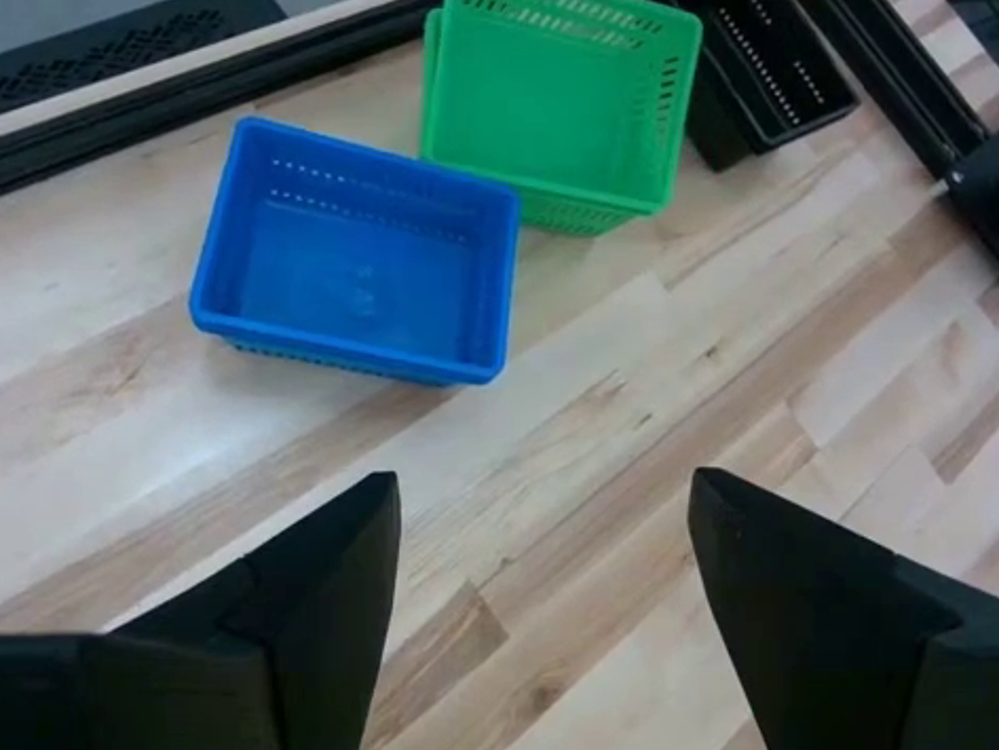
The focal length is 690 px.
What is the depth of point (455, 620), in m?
0.383
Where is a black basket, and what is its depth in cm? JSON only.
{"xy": [774, 91], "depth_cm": 54.7}
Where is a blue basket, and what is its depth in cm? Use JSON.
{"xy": [360, 248], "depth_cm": 41.3}
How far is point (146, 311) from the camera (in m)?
0.378
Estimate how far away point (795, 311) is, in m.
0.528
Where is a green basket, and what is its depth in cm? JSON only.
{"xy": [556, 70], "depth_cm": 45.9}
